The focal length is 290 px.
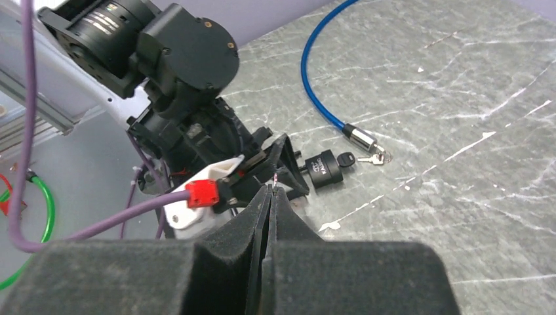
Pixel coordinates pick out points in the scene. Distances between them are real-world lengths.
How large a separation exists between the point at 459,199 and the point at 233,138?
13.66 inches

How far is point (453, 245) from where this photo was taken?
384 millimetres

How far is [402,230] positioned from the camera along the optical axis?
0.408m

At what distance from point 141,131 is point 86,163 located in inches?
12.14

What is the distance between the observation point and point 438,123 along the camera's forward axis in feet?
1.598

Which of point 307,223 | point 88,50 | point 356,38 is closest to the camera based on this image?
point 88,50

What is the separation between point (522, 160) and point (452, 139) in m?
0.099

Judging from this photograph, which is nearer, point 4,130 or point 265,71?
point 265,71

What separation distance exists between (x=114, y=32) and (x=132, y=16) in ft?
0.063

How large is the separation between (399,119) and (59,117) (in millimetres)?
747

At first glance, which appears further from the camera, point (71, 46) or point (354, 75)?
point (354, 75)

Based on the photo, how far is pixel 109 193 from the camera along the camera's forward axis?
550 millimetres

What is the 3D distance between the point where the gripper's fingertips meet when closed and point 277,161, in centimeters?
13.2

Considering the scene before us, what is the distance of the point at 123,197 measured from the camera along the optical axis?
21.19 inches

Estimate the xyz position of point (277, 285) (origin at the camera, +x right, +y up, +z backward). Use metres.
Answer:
(-0.001, -0.014, -0.031)

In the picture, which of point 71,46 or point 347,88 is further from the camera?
point 347,88

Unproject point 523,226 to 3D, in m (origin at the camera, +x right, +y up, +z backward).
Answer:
(0.324, -0.095, -0.379)

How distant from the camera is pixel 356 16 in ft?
2.233

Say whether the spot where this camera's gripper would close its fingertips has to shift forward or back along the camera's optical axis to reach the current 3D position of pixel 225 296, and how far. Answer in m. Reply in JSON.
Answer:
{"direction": "back", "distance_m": 0.100}

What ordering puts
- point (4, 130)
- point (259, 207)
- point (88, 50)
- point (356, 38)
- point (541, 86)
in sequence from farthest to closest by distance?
point (4, 130)
point (356, 38)
point (541, 86)
point (88, 50)
point (259, 207)

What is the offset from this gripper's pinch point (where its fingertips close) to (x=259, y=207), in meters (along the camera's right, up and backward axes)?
(-0.003, -0.001, 0.041)

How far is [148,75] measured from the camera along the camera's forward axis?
228 mm

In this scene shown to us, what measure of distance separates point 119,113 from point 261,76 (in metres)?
0.323

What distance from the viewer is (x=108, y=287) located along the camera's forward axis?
0.030 meters

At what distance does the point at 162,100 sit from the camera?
0.821 ft

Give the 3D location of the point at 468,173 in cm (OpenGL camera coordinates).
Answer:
(28.3, -2.6, -43.1)

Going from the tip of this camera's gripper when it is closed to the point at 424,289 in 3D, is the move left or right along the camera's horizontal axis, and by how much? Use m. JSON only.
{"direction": "right", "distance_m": 0.021}
